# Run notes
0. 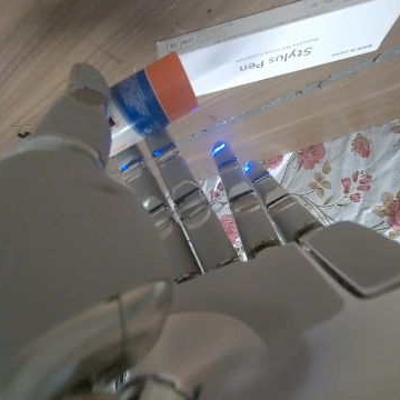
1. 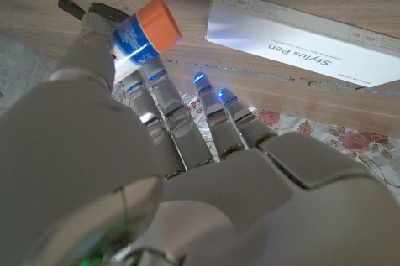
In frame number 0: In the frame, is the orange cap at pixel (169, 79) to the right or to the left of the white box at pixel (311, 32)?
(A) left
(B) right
A
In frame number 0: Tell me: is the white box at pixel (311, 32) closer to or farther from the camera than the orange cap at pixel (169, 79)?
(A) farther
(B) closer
A
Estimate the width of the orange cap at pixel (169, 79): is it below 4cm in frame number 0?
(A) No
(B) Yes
B
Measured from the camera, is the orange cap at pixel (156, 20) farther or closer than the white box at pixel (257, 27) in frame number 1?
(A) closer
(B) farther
A
